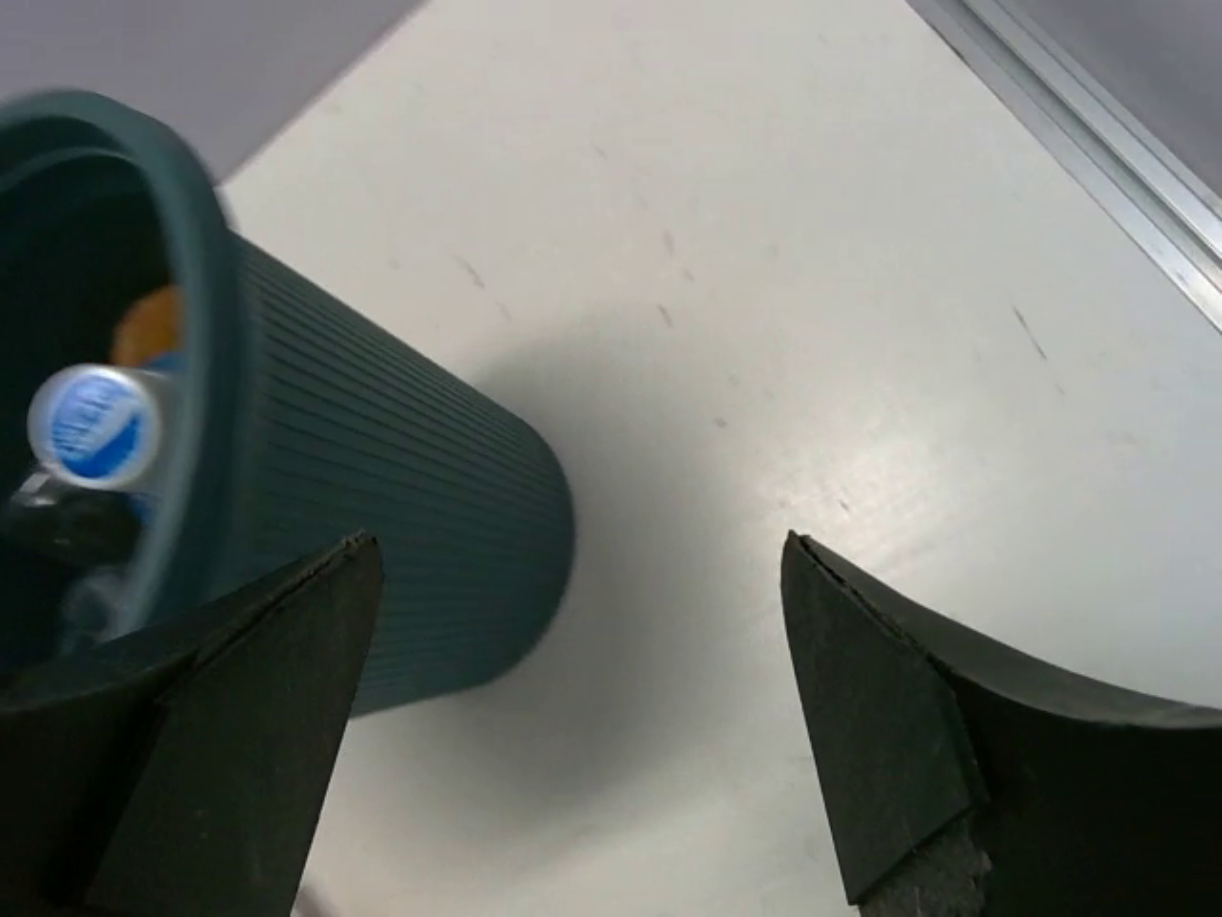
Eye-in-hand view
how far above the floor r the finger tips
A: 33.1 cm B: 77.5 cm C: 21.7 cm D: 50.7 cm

C

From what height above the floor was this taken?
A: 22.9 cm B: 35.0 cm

B

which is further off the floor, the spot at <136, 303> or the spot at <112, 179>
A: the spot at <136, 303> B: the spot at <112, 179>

B

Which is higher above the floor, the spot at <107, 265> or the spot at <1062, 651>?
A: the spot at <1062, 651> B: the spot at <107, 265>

B

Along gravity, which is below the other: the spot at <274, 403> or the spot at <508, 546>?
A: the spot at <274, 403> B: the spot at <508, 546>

B

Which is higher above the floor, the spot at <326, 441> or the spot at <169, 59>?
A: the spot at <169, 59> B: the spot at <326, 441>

B

